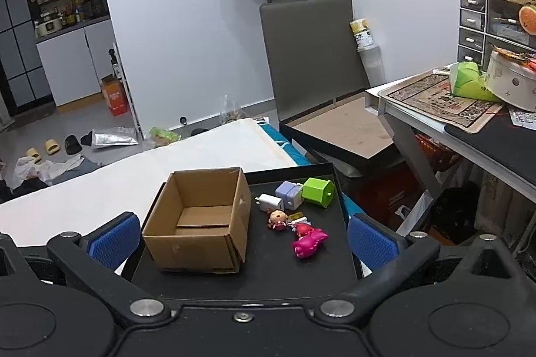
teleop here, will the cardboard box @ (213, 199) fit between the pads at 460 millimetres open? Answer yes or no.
Yes.
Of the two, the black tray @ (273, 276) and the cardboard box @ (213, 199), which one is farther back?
The cardboard box.
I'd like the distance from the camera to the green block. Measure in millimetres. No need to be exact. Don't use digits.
Six hundred forty-three millimetres.
